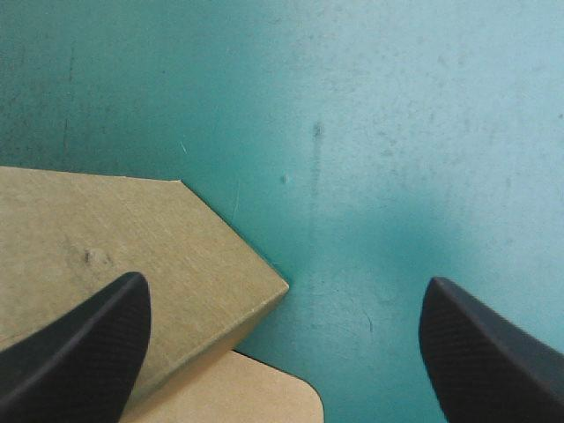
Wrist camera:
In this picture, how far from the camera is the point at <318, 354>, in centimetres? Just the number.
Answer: 27.1
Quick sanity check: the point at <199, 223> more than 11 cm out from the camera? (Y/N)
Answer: Y.
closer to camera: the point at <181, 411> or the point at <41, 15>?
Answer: point at <181, 411>
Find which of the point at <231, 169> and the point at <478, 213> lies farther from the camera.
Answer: point at <231, 169>
